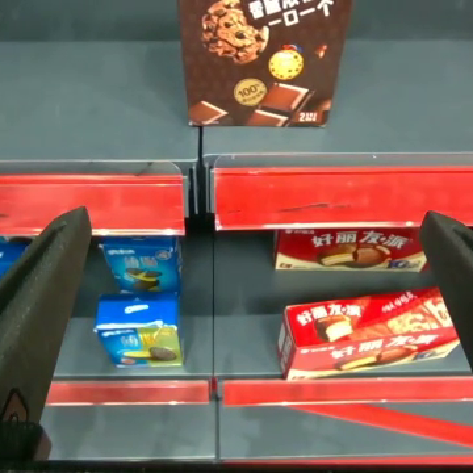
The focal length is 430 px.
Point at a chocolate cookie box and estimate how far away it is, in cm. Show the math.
Position in the image: (262, 59)
Edge pixels: (184, 63), (339, 63)
Size in pixels = 339 − 184 = 155 px
Real size ≈ 9.6 cm
Distance from the camera = focal length × real size / size in pixels = 430 × 9.6 / 155 = 26.6 cm
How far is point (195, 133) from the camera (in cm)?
29.4
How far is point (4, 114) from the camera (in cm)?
29.6
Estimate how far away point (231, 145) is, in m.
0.290
